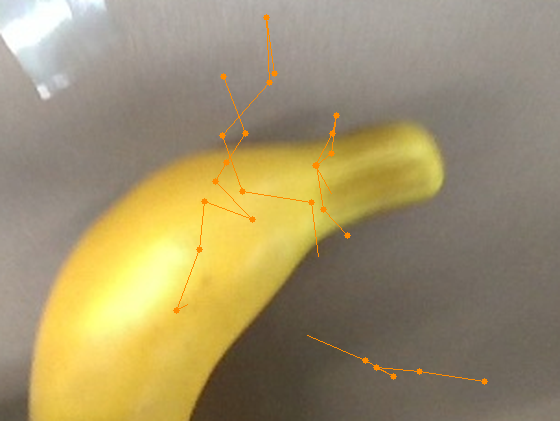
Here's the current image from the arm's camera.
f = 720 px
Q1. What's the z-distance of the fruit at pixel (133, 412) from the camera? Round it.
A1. 13 cm

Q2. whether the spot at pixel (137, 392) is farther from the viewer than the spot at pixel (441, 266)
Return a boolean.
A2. false

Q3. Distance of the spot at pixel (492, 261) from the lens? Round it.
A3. 18 cm

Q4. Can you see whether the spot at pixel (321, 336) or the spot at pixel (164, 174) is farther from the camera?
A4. the spot at pixel (321, 336)

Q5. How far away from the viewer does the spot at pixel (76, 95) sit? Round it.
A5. 16 cm

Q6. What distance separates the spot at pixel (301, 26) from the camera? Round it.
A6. 16 cm

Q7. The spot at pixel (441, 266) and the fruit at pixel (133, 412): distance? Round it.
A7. 8 cm

